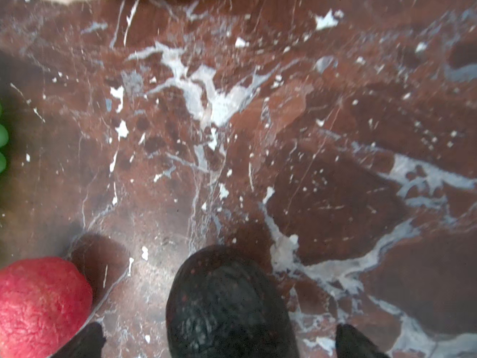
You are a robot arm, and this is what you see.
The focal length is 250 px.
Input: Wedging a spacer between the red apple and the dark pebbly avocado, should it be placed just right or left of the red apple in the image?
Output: right
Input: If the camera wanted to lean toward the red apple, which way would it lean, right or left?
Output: left
